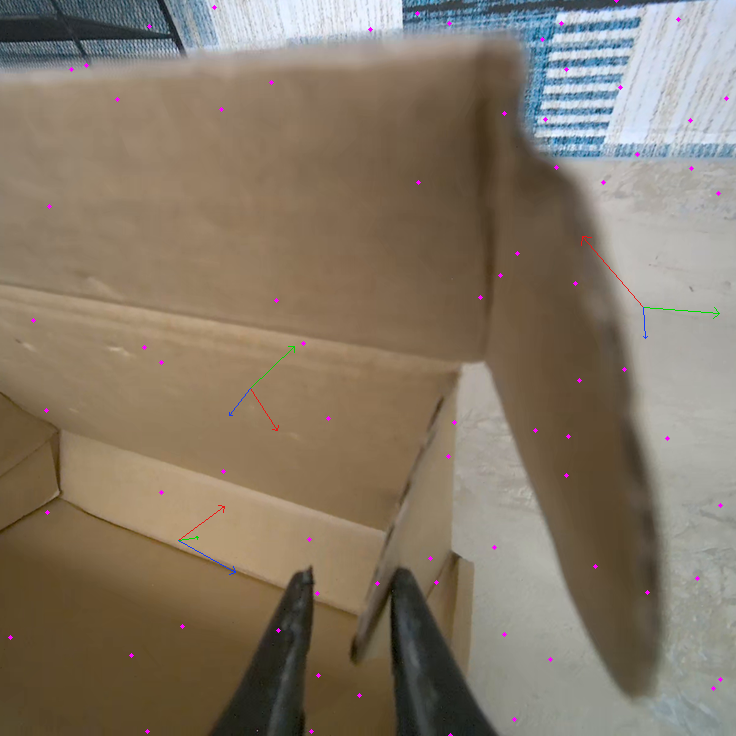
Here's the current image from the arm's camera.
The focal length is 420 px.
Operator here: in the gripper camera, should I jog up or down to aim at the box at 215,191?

up

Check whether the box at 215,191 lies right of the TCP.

nope

